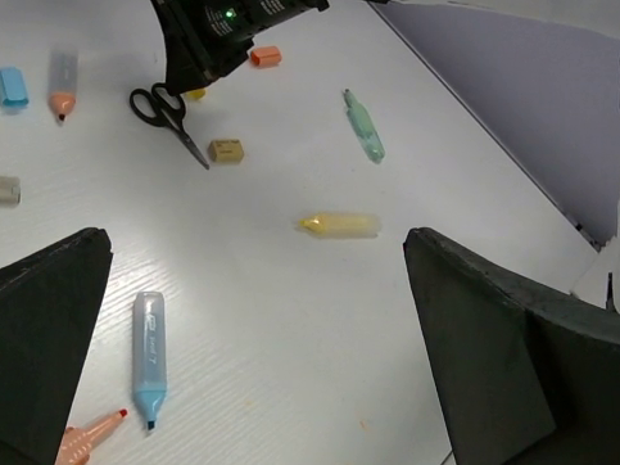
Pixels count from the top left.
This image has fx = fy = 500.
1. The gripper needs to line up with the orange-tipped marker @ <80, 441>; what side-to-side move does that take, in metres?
Left: 0.124 m.
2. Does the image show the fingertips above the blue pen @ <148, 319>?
Yes.
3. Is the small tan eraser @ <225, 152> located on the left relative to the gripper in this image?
Yes.
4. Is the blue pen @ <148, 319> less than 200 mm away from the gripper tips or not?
No.
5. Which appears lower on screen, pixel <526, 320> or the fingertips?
Pixel <526, 320>.
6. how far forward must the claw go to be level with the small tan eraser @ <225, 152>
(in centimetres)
27.3 cm.
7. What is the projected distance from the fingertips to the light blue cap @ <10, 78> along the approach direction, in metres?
0.285 m.
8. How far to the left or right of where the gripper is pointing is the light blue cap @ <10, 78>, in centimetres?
Left: 23.9 cm.
